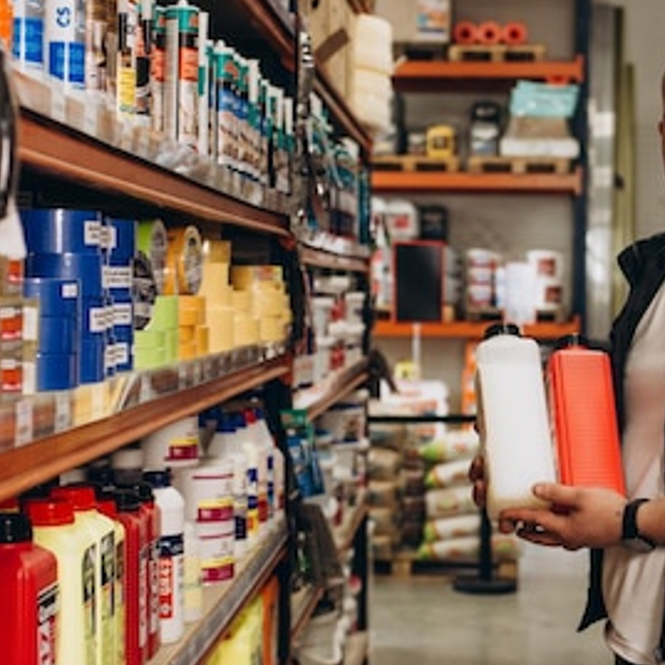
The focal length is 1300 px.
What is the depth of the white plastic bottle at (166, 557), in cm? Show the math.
Opposite edges: (164, 469), (177, 641)
Actual size ≈ 29.6 cm
Size in pixels = √((177 − 164)² + (641 − 469)²) = 172 px
Depth = focal length × actual size ÷ size in pixels = 1300 × 29.6 ÷ 172 = 223.7 cm
